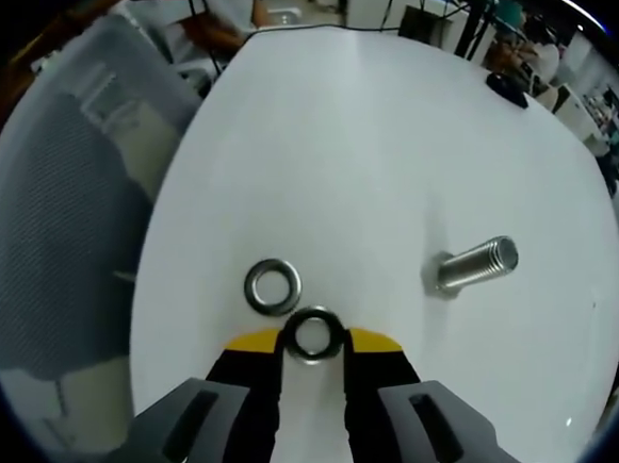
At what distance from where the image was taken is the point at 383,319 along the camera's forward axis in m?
0.125

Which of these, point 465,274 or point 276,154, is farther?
point 276,154

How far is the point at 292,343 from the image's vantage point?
11.9 cm

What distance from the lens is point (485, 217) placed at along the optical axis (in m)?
0.149

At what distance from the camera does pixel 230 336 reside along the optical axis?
122 millimetres

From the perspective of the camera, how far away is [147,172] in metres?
0.168

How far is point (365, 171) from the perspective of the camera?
0.161 m

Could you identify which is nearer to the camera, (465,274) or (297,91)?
(465,274)

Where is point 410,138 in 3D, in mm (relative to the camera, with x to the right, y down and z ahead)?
(90, -82, 175)

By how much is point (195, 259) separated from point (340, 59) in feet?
0.917

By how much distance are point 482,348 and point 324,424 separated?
0.123m

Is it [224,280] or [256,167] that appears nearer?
[224,280]

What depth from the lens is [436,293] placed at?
13.0 cm

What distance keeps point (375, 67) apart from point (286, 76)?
4.48 inches

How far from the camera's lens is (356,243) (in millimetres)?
142

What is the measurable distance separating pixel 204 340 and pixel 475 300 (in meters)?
0.188

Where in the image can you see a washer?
(312, 334)

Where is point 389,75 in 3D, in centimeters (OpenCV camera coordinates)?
(9.7, -19.0, 21.4)
